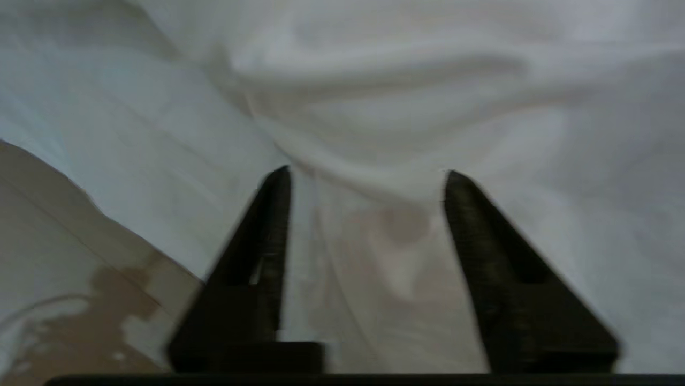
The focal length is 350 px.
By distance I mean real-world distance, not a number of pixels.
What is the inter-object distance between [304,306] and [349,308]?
32 millimetres

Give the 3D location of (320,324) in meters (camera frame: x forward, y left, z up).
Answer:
(0.200, 0.014, -0.076)

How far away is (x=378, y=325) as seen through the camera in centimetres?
17.9

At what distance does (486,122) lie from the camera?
0.515 ft

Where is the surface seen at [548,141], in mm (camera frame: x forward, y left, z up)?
(150, -90, 23)

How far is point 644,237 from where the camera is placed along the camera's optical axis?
0.425 feet

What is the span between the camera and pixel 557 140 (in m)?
0.149

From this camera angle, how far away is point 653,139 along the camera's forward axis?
0.483 feet

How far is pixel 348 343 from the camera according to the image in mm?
191

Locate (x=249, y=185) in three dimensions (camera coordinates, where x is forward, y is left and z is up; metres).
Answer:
(0.198, 0.054, 0.005)

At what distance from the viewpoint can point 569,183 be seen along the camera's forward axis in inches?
5.68

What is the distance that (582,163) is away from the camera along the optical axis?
0.474 feet

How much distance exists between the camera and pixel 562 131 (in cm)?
15.1
